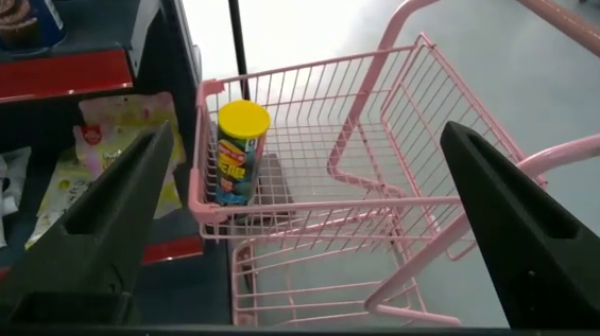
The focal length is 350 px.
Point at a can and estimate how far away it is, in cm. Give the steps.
Position in the image: (242, 117)
Edges: (218, 152), (261, 153)
Size in pixels = sqrt((261 - 218)^2 + (153 - 152)^2) = 43 px
Physical size ≈ 6.0 cm
Distance = focal length * physical size / size in pixels = 350 * 6.0 / 43 = 48.8 cm
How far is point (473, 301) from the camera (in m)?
1.09
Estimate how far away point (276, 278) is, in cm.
112.9
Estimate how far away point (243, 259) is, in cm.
109.0
